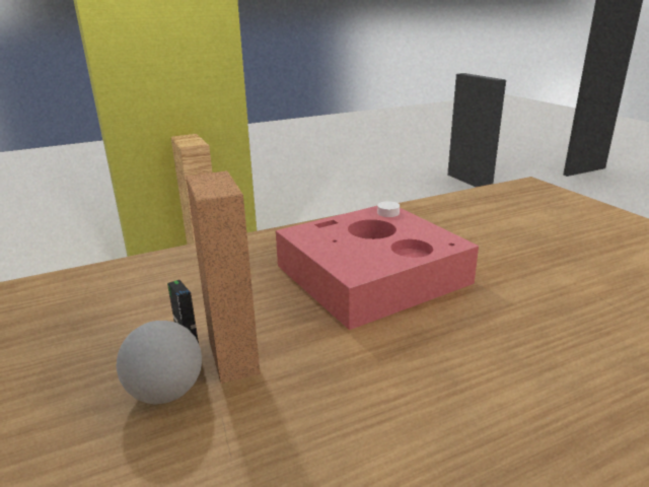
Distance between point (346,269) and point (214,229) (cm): 15.3
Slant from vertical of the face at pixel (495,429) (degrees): 90
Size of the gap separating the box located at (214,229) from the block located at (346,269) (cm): 7.9
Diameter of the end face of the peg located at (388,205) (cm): 2.4
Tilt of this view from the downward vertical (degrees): 65
